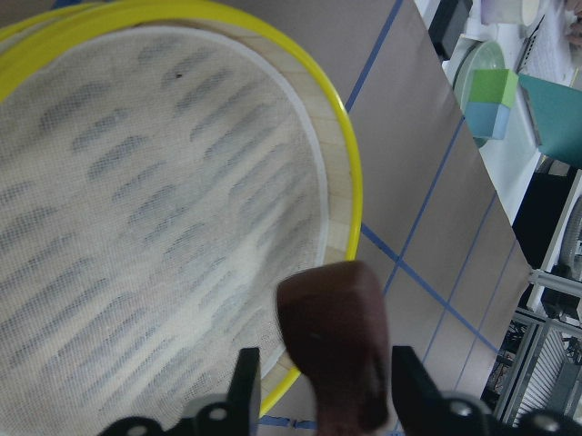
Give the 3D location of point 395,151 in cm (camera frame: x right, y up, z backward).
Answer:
(12.1, 8.0, -50.9)

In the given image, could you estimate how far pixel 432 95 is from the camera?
1.776 feet

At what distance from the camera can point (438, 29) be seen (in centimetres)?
56.6

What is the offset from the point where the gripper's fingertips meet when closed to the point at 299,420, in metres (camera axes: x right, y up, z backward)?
(-0.006, -0.183, -0.339)

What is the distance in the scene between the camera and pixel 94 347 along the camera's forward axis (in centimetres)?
20.1

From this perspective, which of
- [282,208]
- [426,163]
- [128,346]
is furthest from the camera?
[426,163]

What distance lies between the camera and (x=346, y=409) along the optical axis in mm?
152

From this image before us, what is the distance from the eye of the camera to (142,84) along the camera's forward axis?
18.7 centimetres

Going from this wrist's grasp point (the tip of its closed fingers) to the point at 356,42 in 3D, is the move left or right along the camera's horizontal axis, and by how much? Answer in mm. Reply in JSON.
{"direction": "right", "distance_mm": 49}

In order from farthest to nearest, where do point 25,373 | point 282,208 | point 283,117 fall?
point 282,208 → point 283,117 → point 25,373

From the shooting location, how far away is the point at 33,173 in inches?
6.49

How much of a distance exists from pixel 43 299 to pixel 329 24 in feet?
1.055

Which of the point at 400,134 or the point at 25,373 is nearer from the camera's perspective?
the point at 25,373

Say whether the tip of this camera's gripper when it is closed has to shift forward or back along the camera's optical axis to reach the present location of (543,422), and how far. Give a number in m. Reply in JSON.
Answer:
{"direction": "back", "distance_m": 0.059}

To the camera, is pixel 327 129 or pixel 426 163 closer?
pixel 327 129

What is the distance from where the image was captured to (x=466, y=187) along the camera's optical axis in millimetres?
687

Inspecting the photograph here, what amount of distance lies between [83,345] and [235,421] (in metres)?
0.123

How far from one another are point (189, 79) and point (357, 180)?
0.113 m

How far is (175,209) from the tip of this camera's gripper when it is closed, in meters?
0.110

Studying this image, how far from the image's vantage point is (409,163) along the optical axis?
1.775ft

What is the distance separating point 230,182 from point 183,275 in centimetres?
5.7

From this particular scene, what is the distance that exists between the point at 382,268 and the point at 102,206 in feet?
1.393

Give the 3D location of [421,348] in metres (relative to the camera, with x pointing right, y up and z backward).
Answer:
(0.214, -0.222, -0.711)

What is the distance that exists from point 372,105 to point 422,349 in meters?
0.453

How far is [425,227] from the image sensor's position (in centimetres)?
61.7

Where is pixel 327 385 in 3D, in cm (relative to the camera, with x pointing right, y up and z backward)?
(1.2, -6.2, -15.3)

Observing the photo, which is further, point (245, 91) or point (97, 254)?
point (245, 91)
